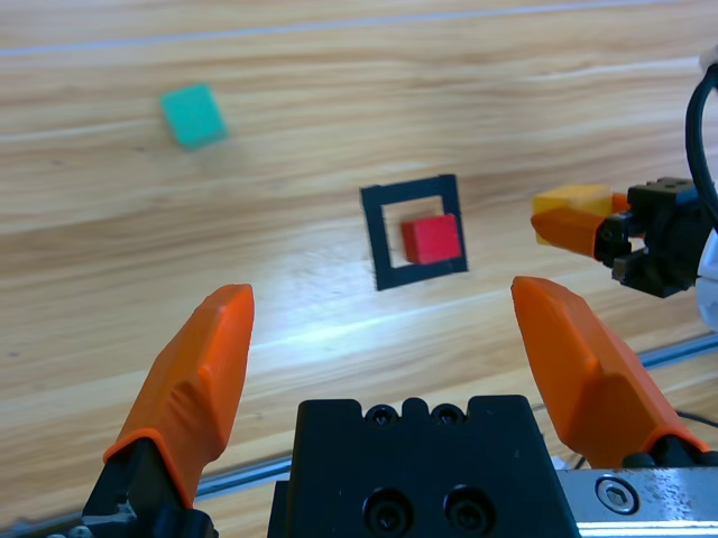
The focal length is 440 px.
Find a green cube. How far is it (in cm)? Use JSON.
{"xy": [191, 109], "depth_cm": 35.2}
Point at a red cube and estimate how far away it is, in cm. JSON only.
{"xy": [432, 241], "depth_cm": 40.9}
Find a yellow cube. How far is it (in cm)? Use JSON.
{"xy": [591, 198], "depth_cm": 32.1}
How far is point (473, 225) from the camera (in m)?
0.460
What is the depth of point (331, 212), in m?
0.425
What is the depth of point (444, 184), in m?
0.448
